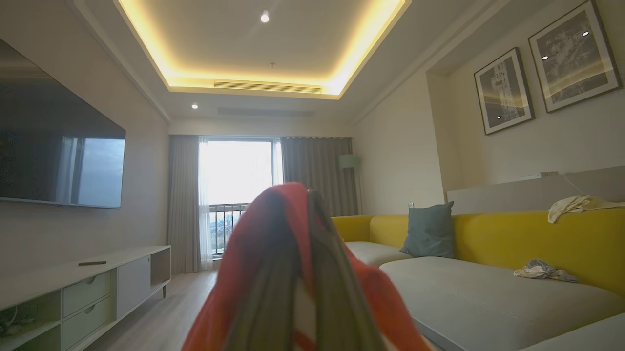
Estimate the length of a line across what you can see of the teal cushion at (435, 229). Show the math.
Actual size ≈ 34.1 cm
Edges: (408, 229), (453, 229)
Size in the image = 453 − 408 = 45 px
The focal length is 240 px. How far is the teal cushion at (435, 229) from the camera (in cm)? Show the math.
Depth = focal length × actual size ÷ size in the image = 240 × 34.1 ÷ 45 = 181.9 cm
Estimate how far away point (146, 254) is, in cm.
172.5
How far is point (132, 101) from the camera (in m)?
2.362
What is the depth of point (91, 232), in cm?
169.4
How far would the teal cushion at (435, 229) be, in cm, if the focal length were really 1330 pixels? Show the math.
Depth = focal length × actual size ÷ size in the image = 1330 × 34.1 ÷ 45 = 1007.8 cm
